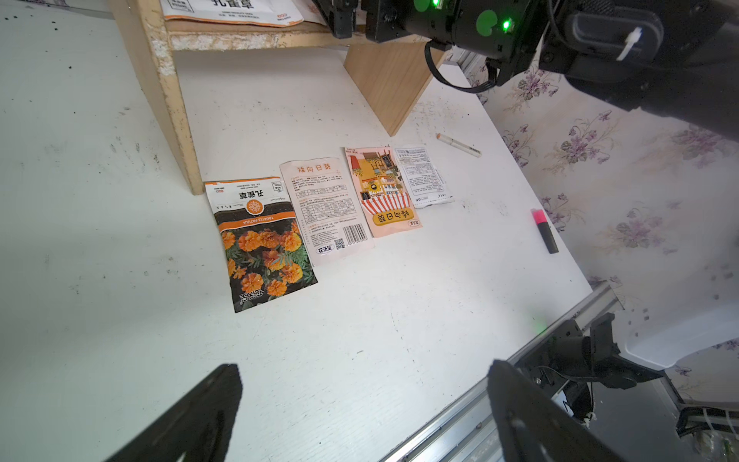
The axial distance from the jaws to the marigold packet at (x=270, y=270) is 23.1 centimeters.
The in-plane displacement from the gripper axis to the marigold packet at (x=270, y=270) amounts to 12.9 centimeters left and 12.1 centimeters down.
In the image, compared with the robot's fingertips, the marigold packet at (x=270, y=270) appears higher.
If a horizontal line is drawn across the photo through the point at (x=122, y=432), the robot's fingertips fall above it.
